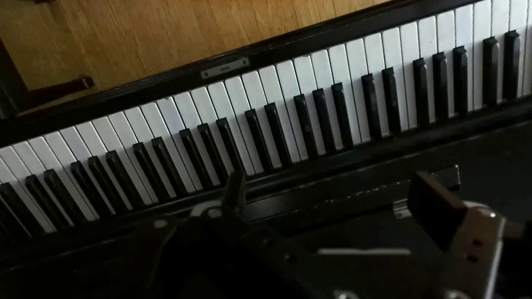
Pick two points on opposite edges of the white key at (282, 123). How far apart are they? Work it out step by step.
Physical span: about 14.4 cm
Edges: (266, 67), (294, 163)
Span in pixels = sqrt((294 - 266)^2 + (163 - 67)^2) = 100 px
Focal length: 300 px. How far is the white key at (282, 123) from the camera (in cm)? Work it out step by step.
Distance = focal length * physical span / span in pixels = 300 * 14.4 / 100 = 43.2 cm
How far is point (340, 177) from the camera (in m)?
0.426
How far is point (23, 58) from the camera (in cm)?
105.1
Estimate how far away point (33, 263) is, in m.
0.435
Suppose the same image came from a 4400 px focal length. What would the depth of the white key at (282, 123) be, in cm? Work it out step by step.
Distance = focal length * physical span / span in pixels = 4400 * 14.4 / 100 = 633.6 cm
